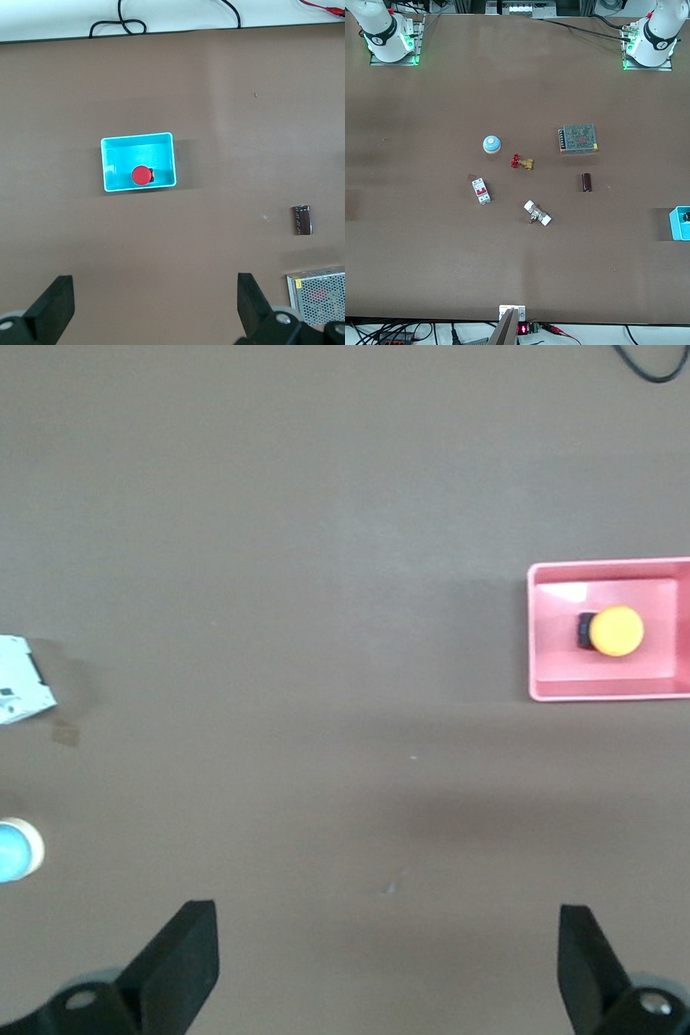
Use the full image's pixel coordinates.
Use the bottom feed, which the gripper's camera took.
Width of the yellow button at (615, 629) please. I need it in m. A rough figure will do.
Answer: 0.04
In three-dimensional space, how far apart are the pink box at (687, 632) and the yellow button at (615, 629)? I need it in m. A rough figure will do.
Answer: 0.09
